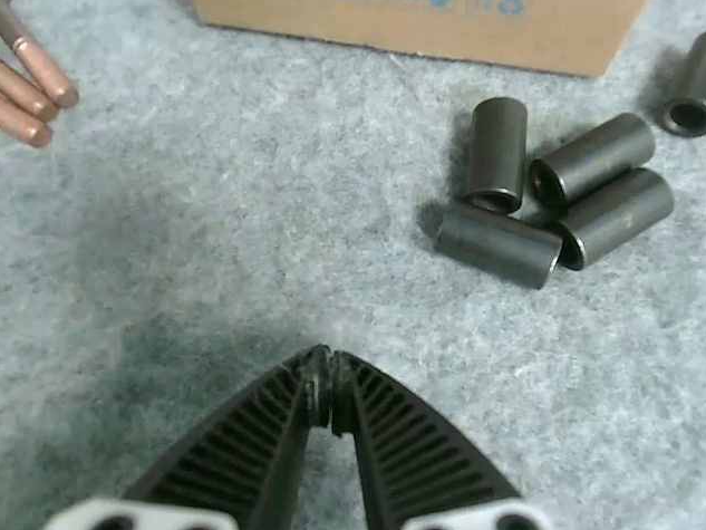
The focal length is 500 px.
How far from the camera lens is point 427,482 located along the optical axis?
0.279 ft

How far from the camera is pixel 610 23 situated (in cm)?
16.8

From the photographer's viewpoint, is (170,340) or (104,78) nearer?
(170,340)

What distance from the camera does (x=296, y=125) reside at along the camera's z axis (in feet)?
0.566

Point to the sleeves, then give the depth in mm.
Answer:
[499,243], 148 mm

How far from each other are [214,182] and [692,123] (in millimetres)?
163

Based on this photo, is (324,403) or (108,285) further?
(108,285)

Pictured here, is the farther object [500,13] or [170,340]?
[500,13]

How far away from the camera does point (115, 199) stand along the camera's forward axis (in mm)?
165

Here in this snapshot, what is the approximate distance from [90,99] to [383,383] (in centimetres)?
14.7

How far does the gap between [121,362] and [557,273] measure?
0.131 metres

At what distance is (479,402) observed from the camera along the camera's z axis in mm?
137

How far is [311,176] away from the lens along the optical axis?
16.5cm

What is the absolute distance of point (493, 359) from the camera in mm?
142

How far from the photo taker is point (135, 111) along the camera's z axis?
17.8 cm

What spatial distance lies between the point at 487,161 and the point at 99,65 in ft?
0.472

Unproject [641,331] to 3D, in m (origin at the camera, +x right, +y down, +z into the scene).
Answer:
(0.084, 0.020, 0.145)

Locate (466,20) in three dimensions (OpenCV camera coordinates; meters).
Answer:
(0.041, -0.087, 0.179)
